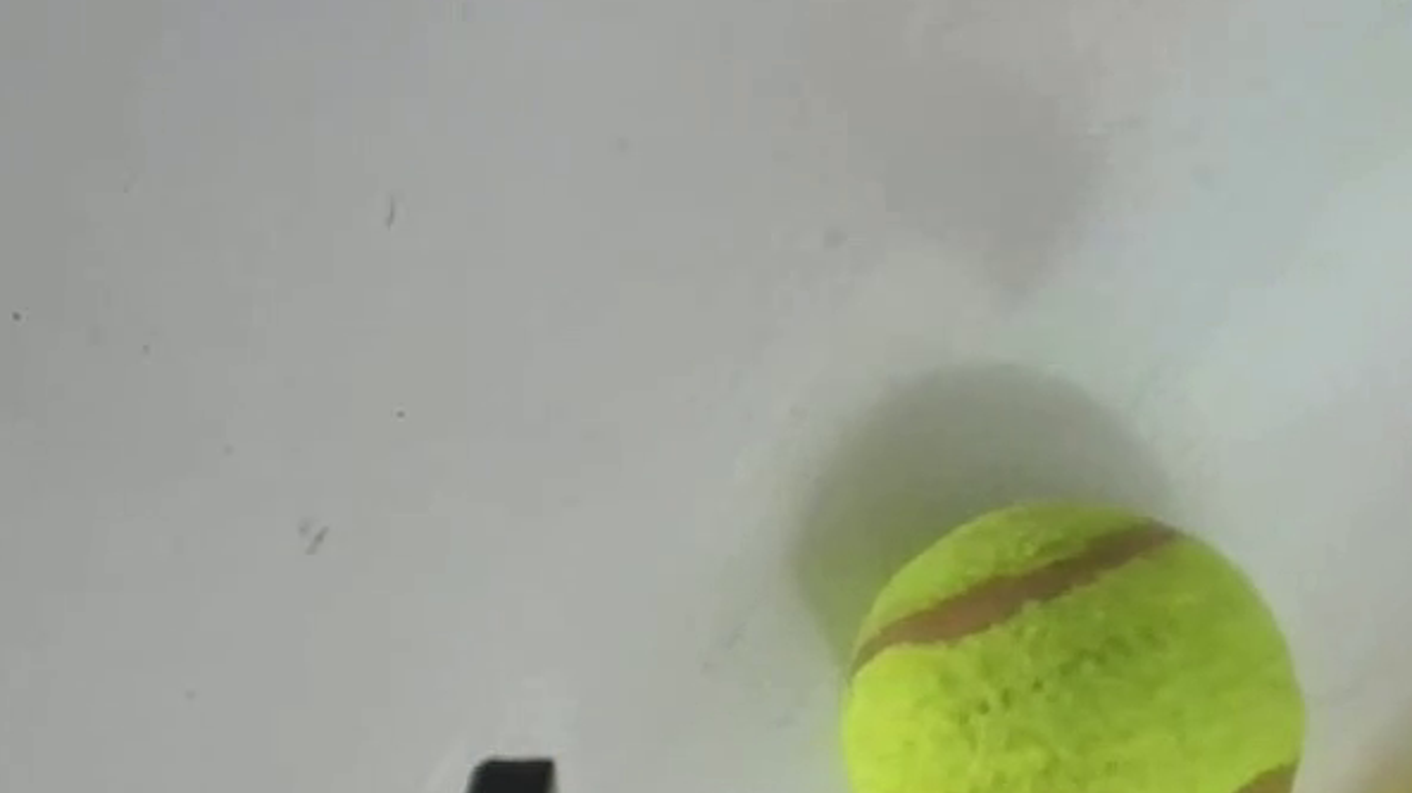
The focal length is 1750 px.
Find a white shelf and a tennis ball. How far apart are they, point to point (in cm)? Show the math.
White shelf: at (5, 315), depth: about 25.0 cm
Tennis ball: at (1075, 729), depth: about 22.8 cm
Difference across the image: about 15.9 cm
Depth difference = 25.0 - 22.8 = 2.2 cm
Total distance = sqrt(difference across the image^2 + depth difference^2) = sqrt(15.9^2 + 2.2^2) = 16.1 cm
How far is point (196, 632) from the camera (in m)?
0.27
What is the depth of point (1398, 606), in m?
0.28
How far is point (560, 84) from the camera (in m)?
0.24
